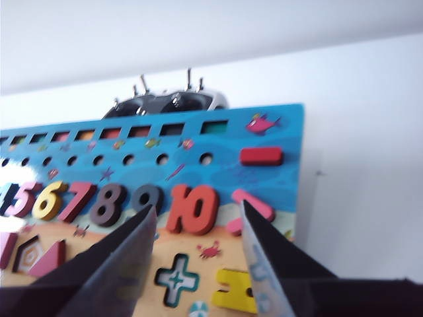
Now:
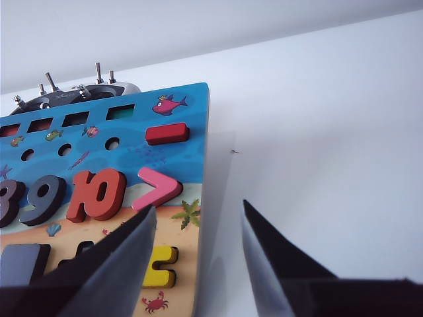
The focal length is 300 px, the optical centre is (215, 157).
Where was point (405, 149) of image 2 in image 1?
out of view
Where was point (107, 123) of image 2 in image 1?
[201, 137]
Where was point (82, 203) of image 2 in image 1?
[180, 216]
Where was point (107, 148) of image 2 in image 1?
[201, 162]
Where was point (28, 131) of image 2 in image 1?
[128, 136]
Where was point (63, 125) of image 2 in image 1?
[160, 134]
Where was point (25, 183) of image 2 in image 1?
[127, 188]
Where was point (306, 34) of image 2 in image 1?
[404, 39]
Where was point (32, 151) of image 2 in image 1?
[131, 156]
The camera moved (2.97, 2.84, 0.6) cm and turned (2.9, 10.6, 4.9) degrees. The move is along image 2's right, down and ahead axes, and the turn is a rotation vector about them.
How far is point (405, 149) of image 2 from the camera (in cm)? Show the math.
In image 1: out of view, so can't triangulate
Depth by eye ≈ 24.0 cm
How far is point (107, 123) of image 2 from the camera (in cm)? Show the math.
In image 1: (201, 137)
Lens distortion: small
Corrected for the turn = (201, 137) rotated by (-2.9, -10.6, -4.9) degrees = (143, 156)
Parallax in x = 143 - 107 = 36 px
Pixels from centre = 143 - 215 = -72 px
Depth = (focal length · move right - pixels from centre · move ahead) / parallax = (300 · 2.97 - (-72) · 0.6) / 36 = (891 - (-43.2)) / 36 = 934.2 / 36 = 26.0 cm
